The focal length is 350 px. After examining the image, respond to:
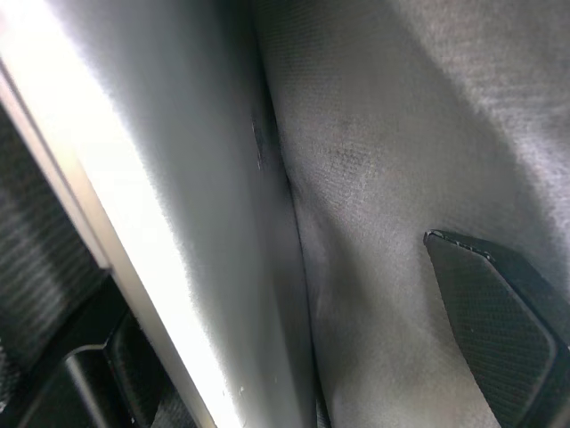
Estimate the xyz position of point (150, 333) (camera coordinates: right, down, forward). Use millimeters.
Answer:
(-24, 22, 64)

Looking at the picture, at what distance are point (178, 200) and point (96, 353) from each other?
0.031m

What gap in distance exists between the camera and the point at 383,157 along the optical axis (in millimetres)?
108

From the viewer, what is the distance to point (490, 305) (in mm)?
71

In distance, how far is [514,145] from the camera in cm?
6.8

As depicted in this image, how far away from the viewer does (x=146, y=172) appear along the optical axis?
2.44 inches

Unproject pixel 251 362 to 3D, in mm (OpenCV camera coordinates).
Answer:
(-9, 40, 94)

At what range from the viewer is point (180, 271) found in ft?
0.220

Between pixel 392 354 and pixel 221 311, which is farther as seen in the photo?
pixel 392 354

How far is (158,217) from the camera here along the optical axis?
6.4 centimetres

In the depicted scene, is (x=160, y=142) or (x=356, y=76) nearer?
(x=160, y=142)

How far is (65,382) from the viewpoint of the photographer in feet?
0.193

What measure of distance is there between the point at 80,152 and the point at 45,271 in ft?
0.082

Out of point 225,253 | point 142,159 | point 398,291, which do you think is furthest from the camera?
point 398,291

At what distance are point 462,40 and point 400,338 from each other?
99mm

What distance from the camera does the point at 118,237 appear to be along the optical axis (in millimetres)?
58

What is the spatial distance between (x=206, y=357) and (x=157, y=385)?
0.014 meters

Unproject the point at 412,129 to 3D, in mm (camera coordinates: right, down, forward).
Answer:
(34, -22, 92)

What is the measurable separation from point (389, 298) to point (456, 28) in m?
0.088

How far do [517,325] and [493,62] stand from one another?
0.049 metres

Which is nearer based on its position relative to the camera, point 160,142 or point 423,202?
point 160,142

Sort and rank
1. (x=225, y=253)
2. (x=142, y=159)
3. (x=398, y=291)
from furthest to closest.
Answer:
(x=398, y=291) > (x=225, y=253) > (x=142, y=159)

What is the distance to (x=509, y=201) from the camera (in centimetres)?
7.5
